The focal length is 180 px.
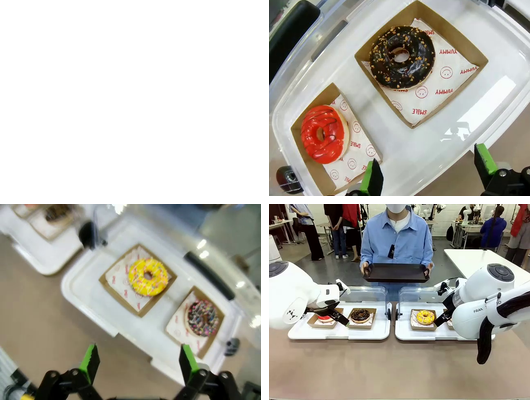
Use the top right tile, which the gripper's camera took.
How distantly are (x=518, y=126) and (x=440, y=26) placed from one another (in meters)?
0.20

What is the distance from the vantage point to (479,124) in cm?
23.2

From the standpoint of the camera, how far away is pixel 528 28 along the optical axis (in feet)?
0.80

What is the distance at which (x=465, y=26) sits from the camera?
0.26 meters

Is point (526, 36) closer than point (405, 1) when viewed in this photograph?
Yes

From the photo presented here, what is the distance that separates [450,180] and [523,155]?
0.12m

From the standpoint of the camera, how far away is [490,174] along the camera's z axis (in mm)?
88

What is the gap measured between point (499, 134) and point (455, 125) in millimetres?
64

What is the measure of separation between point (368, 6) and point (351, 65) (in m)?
0.11

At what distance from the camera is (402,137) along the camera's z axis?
25.1 cm

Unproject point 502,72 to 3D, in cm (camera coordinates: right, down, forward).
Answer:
(15.7, -4.0, 23.8)

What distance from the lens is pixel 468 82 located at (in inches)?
9.69

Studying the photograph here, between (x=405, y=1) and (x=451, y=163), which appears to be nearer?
(x=451, y=163)

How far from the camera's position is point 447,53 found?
259 mm

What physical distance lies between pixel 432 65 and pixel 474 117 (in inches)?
3.78

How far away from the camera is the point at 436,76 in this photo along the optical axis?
0.838 feet

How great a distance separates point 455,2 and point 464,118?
198mm

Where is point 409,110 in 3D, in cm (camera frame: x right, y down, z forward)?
(1.4, 1.8, 25.4)

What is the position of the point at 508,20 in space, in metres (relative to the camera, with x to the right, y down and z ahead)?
(0.172, -0.122, 0.224)

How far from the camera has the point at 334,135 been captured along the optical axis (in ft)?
0.80
